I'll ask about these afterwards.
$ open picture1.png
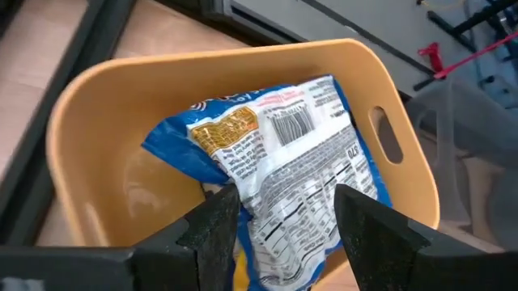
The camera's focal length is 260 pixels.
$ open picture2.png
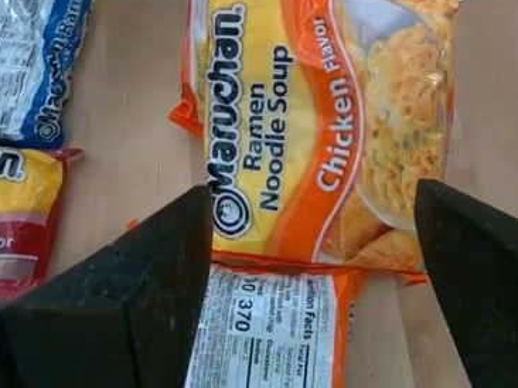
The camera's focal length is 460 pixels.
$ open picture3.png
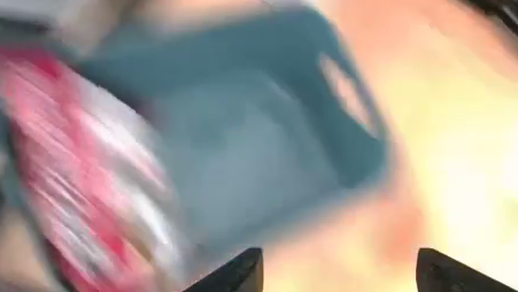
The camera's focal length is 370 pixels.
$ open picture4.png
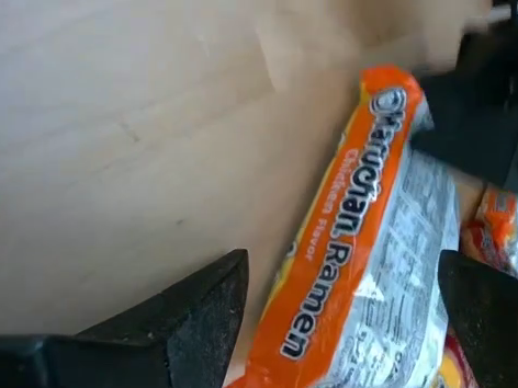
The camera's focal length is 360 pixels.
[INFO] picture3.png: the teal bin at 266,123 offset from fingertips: left by 1.6 inches; up by 0.3 inches; forward by 8.2 inches
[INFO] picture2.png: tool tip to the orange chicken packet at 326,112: 3.3 inches
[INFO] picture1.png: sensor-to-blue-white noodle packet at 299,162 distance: 5.6 inches
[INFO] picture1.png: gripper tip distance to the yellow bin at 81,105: 3.5 inches
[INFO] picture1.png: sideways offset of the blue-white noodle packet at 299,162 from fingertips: right by 0.4 inches
